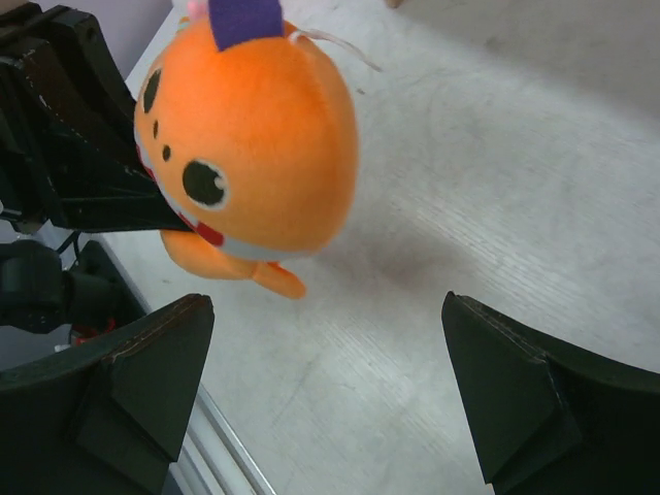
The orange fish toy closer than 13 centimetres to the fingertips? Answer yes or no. yes
